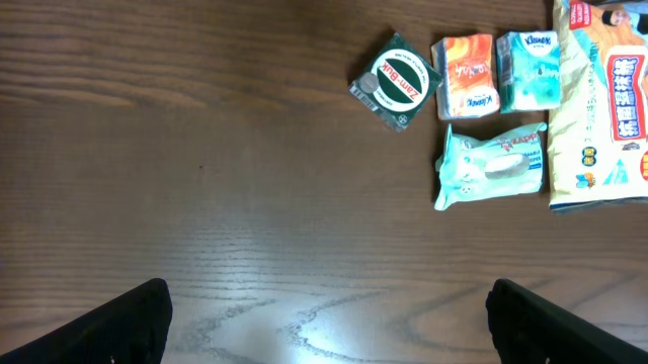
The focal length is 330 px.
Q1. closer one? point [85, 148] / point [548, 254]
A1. point [85, 148]

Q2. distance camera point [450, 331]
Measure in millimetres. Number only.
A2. 346

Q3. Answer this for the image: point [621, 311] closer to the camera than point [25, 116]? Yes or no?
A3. No.

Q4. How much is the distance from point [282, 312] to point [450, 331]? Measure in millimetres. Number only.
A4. 178

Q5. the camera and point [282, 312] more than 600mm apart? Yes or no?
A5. No.

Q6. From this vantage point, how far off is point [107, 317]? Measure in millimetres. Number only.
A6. 73

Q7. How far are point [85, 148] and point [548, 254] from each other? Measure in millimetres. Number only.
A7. 472

